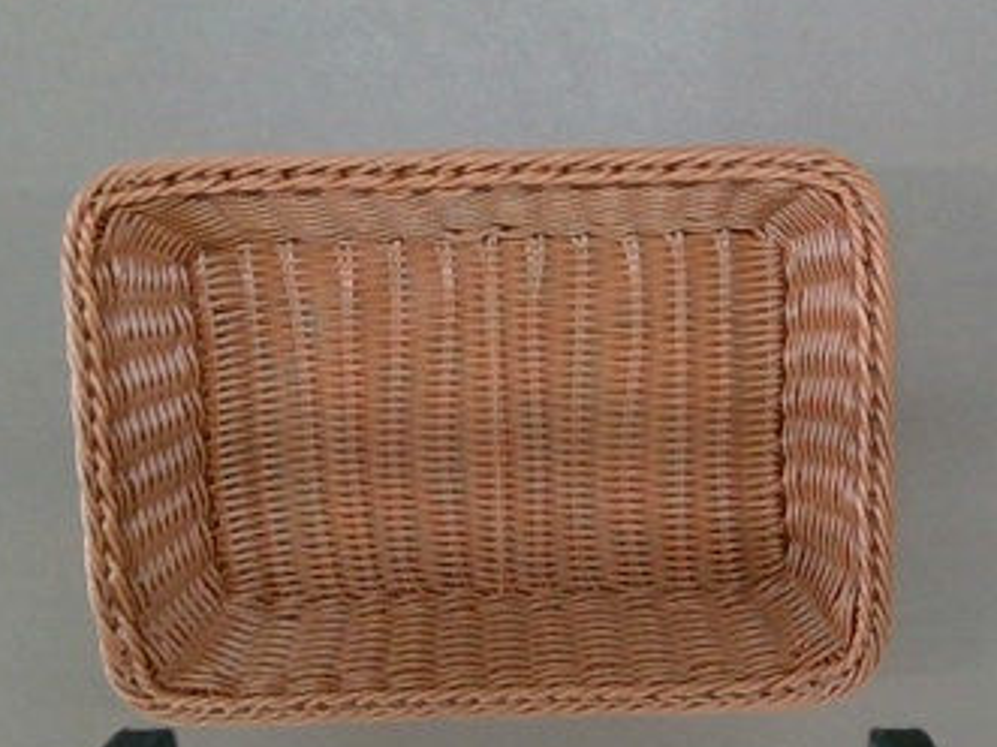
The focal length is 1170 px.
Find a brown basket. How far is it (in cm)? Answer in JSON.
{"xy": [453, 435], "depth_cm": 54.9}
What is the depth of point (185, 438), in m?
0.53
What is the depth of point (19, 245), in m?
0.54
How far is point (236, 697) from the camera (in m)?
0.51
